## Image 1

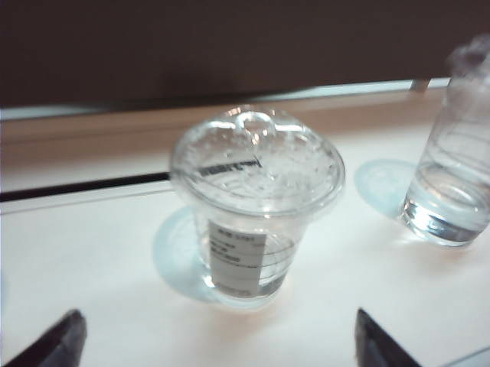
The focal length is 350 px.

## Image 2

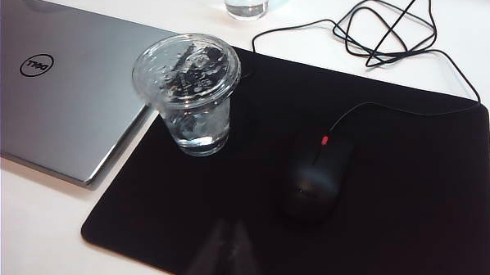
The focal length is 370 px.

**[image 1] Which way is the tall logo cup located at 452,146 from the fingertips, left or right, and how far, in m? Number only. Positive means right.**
+0.156

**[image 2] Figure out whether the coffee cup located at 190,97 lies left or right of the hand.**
left

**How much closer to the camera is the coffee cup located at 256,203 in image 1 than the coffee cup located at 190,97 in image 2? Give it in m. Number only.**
0.140

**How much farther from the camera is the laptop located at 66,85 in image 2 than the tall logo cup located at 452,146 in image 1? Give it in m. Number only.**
0.192

